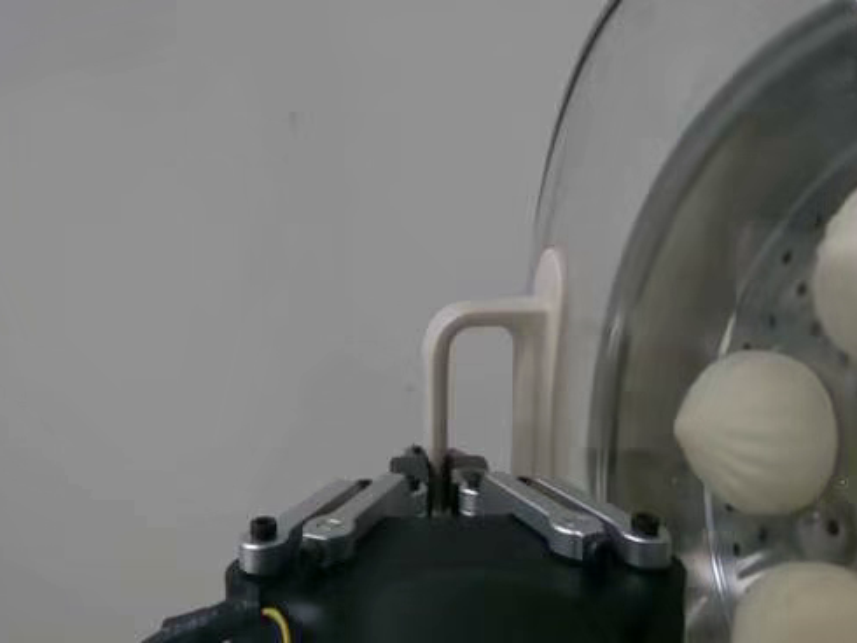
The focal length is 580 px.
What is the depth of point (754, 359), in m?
0.277
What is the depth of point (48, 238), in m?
0.523
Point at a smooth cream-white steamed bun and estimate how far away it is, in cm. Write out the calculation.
Pixel: (756, 418)
Edge pixels: (723, 358), (797, 507)
Apparent span = sqrt((797 - 723)^2 + (507 - 358)^2) = 166 px
True span ≈ 7.4 cm
Distance = focal length * true span / apparent span = 580 * 7.4 / 166 = 25.9 cm
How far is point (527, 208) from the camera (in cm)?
51.7
